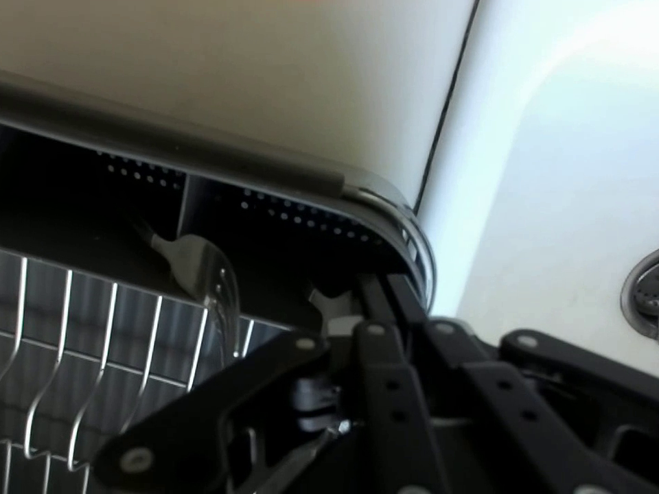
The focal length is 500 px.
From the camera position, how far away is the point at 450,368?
11.0 centimetres

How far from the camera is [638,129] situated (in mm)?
496

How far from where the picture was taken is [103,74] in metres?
0.321

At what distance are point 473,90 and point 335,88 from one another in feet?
0.272

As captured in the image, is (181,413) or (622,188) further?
(622,188)

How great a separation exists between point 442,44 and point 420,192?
0.296 feet

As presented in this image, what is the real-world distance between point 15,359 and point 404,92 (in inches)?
12.63

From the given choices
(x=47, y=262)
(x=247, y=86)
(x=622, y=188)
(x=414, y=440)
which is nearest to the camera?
(x=414, y=440)

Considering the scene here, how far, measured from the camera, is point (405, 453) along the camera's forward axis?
0.253 ft

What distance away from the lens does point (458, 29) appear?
1.004 feet

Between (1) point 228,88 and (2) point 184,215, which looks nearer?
(2) point 184,215

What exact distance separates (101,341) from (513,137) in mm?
298

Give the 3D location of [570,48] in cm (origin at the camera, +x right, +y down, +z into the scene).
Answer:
(13.5, -11.2, 29.6)

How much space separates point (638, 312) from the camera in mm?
563

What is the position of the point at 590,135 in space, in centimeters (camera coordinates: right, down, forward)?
(24.6, -10.6, 49.9)

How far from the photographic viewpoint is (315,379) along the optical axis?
11.8cm

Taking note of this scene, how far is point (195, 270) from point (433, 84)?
0.199 m

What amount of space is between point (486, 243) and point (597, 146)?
13.5cm

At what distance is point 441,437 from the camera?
0.093 metres

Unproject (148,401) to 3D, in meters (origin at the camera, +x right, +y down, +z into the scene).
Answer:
(-0.126, 0.108, 0.341)

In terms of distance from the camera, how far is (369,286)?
0.156 metres

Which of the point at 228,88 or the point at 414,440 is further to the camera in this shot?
the point at 228,88

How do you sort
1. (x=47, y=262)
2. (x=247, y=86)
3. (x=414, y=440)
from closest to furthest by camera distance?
(x=414, y=440) → (x=47, y=262) → (x=247, y=86)
